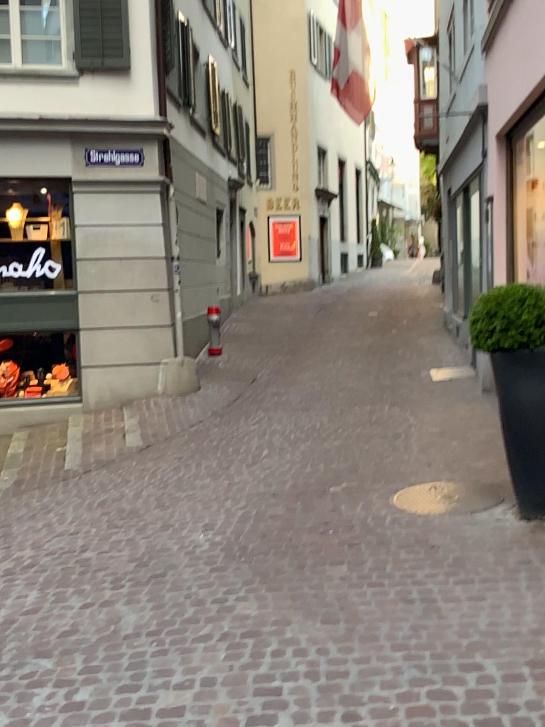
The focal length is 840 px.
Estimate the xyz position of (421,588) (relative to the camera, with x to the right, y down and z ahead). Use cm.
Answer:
(67, 100, 380)

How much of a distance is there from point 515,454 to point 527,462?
3.1 inches

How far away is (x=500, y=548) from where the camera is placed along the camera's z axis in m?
4.23

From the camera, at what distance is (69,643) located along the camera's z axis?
3644 mm

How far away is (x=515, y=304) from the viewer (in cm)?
482

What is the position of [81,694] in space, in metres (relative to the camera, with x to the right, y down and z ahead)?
(-0.70, 1.21, 3.15)

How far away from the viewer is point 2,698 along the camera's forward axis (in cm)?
320

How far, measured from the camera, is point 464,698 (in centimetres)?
280

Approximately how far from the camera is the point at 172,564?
4513 mm

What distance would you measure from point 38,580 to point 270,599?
1399 millimetres

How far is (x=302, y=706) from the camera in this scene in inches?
112

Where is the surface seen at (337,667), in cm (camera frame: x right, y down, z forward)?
(24, 110, 312)

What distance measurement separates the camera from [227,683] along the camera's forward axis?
3.09 meters

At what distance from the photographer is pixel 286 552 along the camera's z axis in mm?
4488
